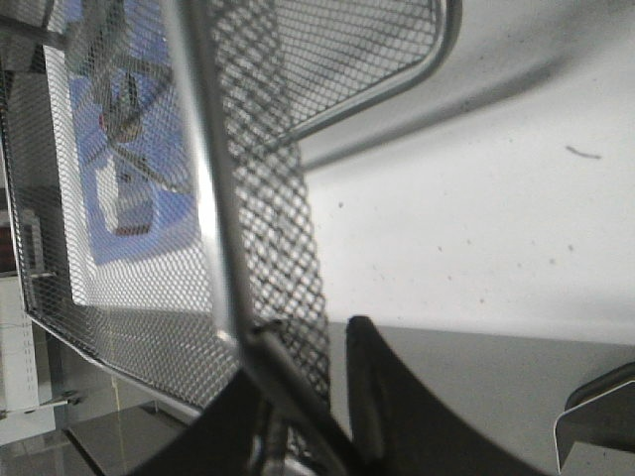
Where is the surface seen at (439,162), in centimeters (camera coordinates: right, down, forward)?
(4.7, -2.4, 18.3)

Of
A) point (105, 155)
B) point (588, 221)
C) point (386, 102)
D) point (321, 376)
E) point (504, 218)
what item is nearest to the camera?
point (321, 376)

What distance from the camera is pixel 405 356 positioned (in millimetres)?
210

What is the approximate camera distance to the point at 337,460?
0.07 metres

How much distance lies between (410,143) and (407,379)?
0.12m

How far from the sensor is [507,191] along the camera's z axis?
0.534ft

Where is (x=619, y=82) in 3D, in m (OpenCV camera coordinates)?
(0.083, -0.039, 0.134)

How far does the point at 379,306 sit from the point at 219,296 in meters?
0.16

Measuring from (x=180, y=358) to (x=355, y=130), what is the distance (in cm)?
12.7

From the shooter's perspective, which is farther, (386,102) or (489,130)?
(386,102)

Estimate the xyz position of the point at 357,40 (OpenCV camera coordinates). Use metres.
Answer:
(0.018, -0.077, 0.202)

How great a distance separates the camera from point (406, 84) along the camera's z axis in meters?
0.18

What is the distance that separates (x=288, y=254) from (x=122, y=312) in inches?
7.68

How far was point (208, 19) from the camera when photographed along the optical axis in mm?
73

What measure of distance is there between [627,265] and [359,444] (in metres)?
0.10

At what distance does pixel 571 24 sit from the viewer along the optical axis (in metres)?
0.14

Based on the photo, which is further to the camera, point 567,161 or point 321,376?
point 567,161

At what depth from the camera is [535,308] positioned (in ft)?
0.53

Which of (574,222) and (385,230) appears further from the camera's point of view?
(385,230)

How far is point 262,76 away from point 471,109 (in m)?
0.10

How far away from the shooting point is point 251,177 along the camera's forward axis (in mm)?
88

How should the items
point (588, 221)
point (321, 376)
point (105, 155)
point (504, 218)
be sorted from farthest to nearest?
point (105, 155)
point (504, 218)
point (588, 221)
point (321, 376)

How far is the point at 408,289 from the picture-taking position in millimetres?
202
